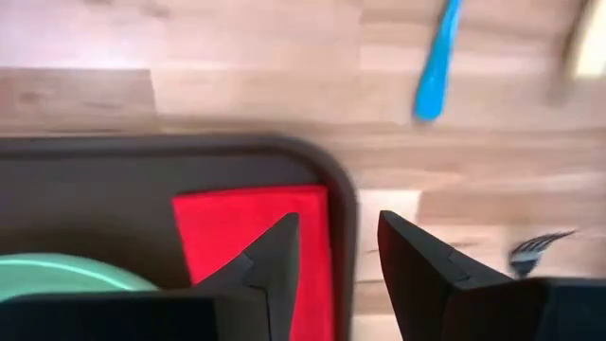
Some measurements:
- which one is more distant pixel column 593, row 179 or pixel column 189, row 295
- pixel column 593, row 179
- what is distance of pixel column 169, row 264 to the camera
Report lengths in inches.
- 10.2 inches
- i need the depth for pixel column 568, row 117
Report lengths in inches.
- 8.6 inches
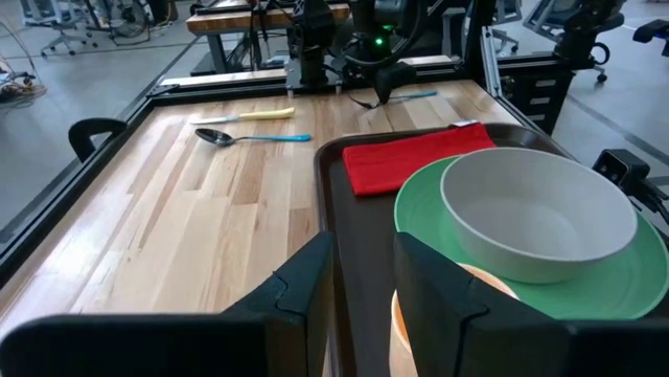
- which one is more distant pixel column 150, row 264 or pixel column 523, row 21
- pixel column 523, row 21
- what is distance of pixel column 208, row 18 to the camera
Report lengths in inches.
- 62.0 inches
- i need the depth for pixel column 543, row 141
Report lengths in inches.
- 20.3 inches
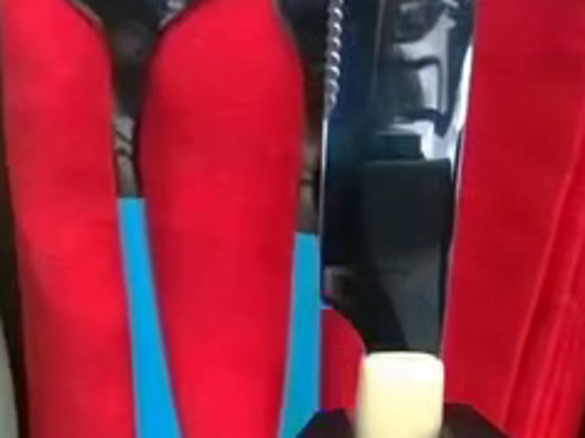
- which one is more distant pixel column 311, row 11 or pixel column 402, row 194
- pixel column 311, row 11
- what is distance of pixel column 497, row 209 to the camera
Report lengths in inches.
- 5.1 inches
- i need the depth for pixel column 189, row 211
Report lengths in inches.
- 6.0 inches
